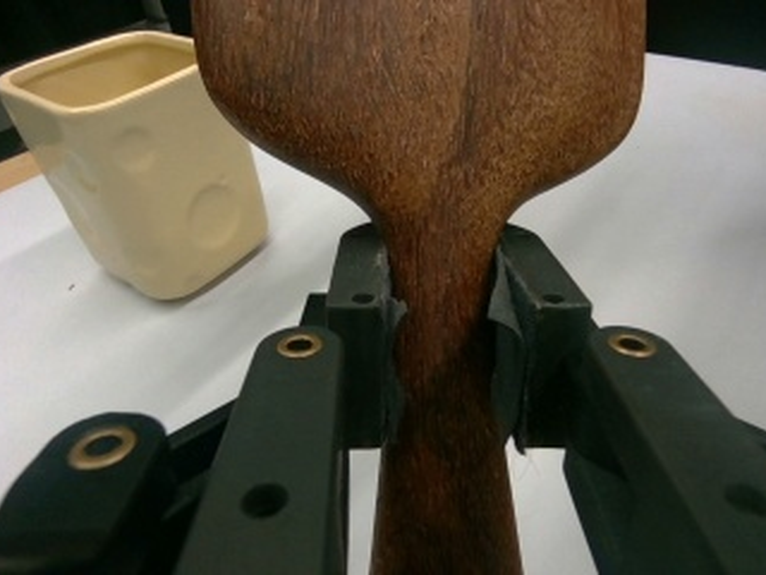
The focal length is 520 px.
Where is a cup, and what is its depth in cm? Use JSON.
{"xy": [140, 152], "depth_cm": 21.8}
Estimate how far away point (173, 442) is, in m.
0.070
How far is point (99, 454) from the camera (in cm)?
6.0
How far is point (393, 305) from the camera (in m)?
0.093
